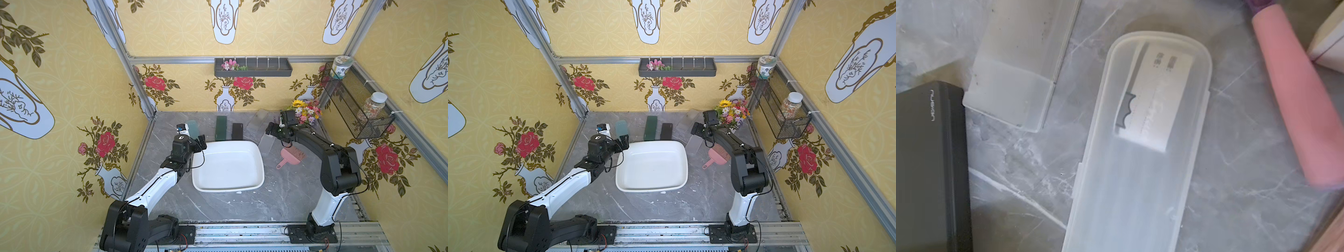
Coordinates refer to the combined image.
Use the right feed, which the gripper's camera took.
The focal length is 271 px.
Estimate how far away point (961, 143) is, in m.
0.256
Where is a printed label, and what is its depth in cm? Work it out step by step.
Pixel: (1158, 102)
Edges: (1128, 88), (1179, 104)
Size in pixels = sqrt((1179 - 1128)^2 + (104 - 88)^2) = 53 px
Physical size: about 3.9 cm
Distance from the camera = focal length * physical size / size in pixels = 271 * 3.9 / 53 = 19.9 cm
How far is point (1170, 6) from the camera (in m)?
0.204
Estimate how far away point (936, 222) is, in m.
0.232
